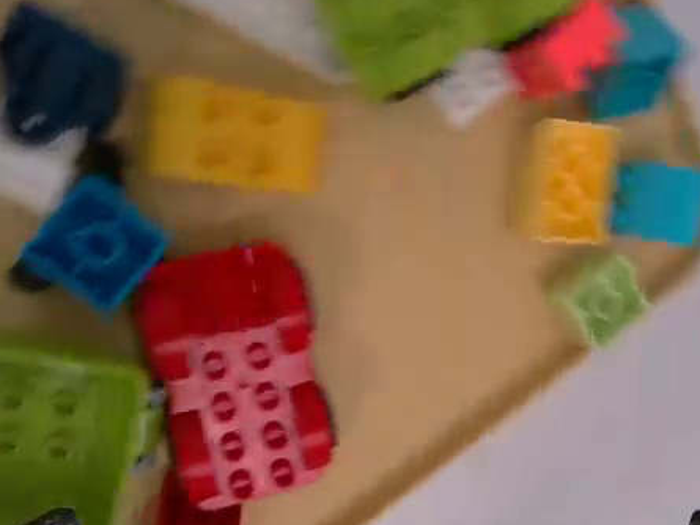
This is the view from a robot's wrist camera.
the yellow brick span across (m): 0.034
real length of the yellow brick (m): 0.060
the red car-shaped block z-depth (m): 0.220
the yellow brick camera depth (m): 0.210
